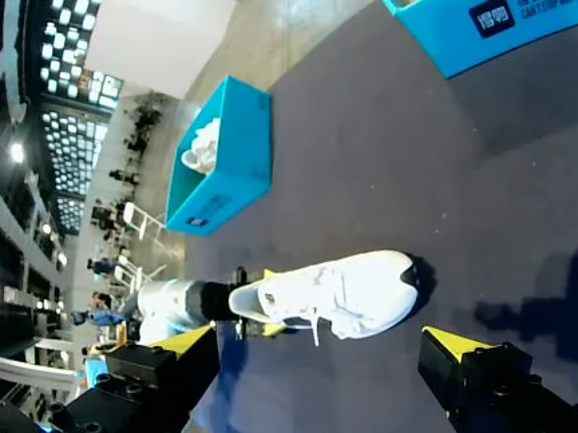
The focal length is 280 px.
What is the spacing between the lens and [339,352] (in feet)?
1.262

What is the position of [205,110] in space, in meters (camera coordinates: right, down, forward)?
(-0.246, -0.306, 0.750)

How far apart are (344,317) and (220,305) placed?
24.5 cm

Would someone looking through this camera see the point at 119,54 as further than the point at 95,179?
No

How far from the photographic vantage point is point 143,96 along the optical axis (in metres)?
6.579

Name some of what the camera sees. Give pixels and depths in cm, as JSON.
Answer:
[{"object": "sneaker", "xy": [328, 294], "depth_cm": 31.8}]

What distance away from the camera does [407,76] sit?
38.3 centimetres

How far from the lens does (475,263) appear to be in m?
0.261

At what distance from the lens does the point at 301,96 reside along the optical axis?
1.987ft

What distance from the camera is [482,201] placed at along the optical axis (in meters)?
0.268

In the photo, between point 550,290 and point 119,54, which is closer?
point 550,290

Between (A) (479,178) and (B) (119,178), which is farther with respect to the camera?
(B) (119,178)

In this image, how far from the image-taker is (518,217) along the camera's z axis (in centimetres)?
22.9

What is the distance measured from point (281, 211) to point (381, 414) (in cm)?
41.4

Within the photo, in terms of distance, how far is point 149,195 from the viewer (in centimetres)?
595.6

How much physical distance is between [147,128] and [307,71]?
8170 millimetres

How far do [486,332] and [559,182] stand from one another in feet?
0.609

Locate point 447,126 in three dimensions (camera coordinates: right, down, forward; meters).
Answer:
(0.207, -0.124, 0.319)
